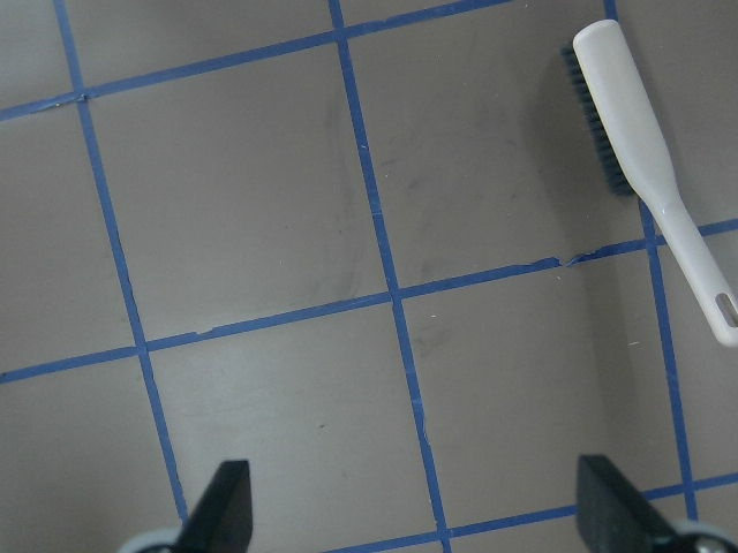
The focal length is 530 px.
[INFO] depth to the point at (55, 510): 52.4 cm.
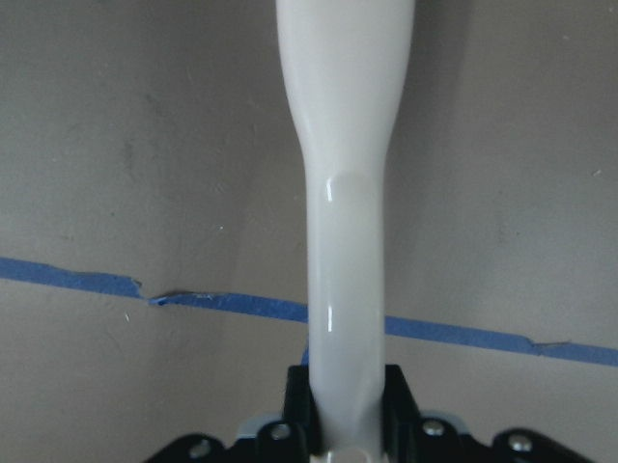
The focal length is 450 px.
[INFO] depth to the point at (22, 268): 19.2 cm.
